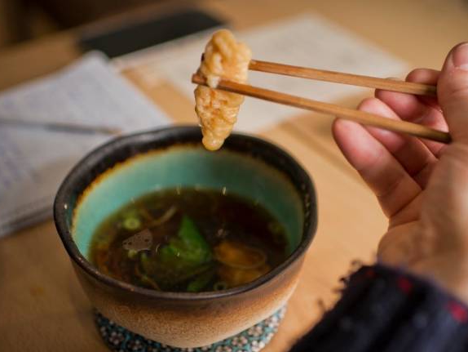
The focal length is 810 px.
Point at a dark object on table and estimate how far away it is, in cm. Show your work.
Pixel: (147, 33)
Opposite edges: (82, 46), (221, 21)
Size in pixels = sqrt((221 - 82)^2 + (46 - 21)^2) = 141 px
Actual size ≈ 12.0 cm
Depth = focal length * actual size / size in pixels = 810 * 12.0 / 141 = 68.9 cm
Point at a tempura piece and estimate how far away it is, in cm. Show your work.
Pixel: (219, 100)
Opposite edges: (211, 149), (228, 30)
Size in pixels = sqrt((228 - 211)^2 + (149 - 30)^2) = 120 px
Actual size ≈ 5.9 cm
Depth = focal length * actual size / size in pixels = 810 * 5.9 / 120 = 39.8 cm
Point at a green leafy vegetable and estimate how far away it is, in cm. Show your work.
Pixel: (178, 257)
Opposite edges: (153, 279), (202, 236)
Size in pixels = sqrt((202 - 153)^2 + (279 - 236)^2) = 65 px
Actual size ≈ 3.4 cm
Depth = focal length * actual size / size in pixels = 810 * 3.4 / 65 = 42.4 cm
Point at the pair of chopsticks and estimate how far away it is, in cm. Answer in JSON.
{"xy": [377, 118], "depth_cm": 37.2}
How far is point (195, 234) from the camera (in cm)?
43.9
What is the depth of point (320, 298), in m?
0.442
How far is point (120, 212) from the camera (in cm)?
44.6
